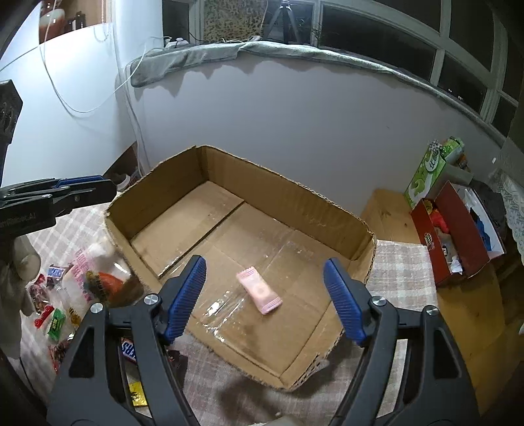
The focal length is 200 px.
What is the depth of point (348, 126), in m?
0.54
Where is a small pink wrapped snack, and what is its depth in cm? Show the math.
Location: (259, 291)
Edges: (249, 295), (267, 283)
Apparent size = sqrt((267 - 249)**2 + (295 - 283)**2) = 22 px
True size ~ 2.1 cm
Depth = focal length * true size / apparent size = 200 * 2.1 / 22 = 19.1 cm
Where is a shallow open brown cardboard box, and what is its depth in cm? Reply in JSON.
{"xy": [294, 200], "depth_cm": 22.5}
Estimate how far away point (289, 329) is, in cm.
16.5
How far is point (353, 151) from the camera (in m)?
0.59
